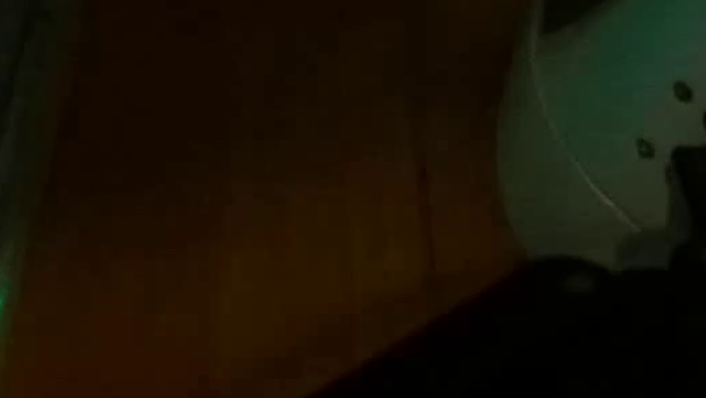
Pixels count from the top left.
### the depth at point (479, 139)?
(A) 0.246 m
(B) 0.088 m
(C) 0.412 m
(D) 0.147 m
A

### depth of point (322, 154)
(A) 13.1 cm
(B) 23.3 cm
B

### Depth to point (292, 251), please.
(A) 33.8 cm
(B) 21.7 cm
B

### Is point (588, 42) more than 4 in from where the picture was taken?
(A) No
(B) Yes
B

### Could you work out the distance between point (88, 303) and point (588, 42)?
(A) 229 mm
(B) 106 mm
B

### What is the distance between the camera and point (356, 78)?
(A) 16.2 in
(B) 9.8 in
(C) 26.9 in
B

